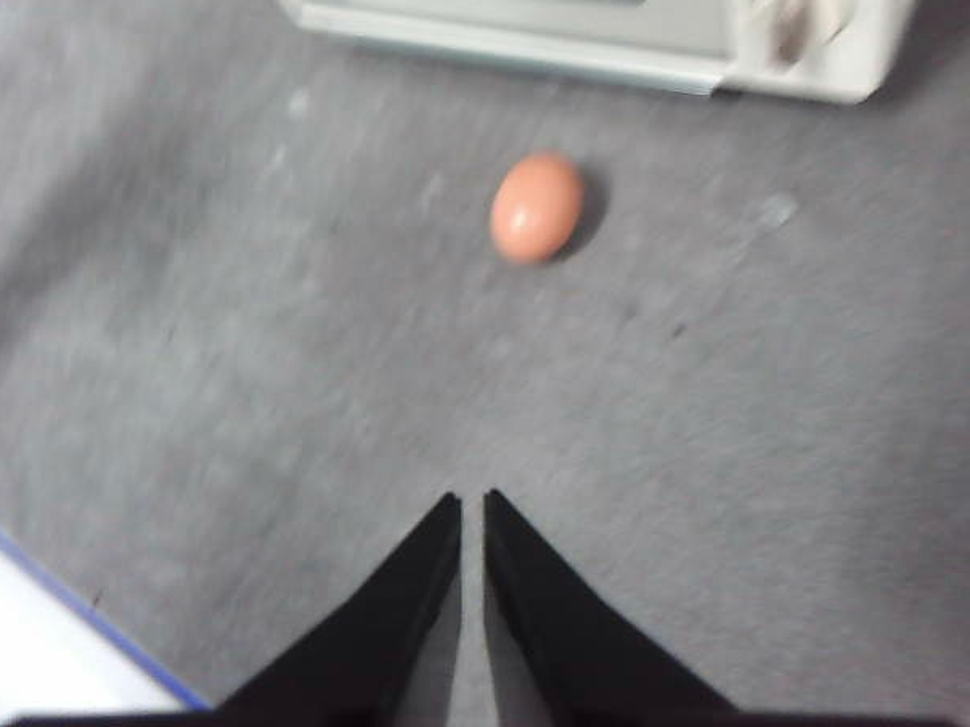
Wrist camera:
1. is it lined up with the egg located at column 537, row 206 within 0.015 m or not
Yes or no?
No.
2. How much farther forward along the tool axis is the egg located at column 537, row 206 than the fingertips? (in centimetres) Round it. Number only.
25
